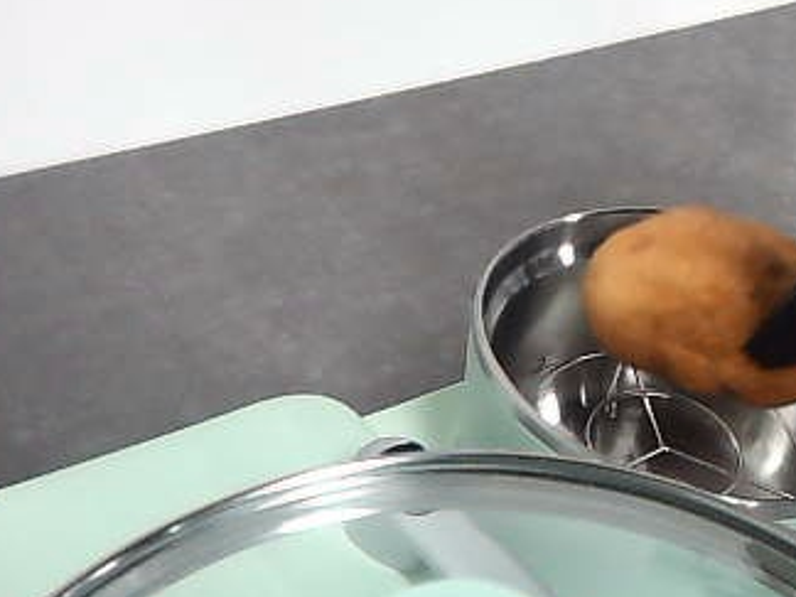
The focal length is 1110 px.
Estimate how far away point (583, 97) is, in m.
0.797
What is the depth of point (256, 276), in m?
0.610
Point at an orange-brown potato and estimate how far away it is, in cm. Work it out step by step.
Location: (681, 283)
Edge pixels: (694, 390), (751, 220)
Span in pixels = sqrt((751 - 694)**2 + (390 - 220)**2) = 179 px
True span ~ 6.3 cm
Depth = focal length * true span / span in pixels = 1110 * 6.3 / 179 = 39.1 cm
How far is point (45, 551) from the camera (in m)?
0.356
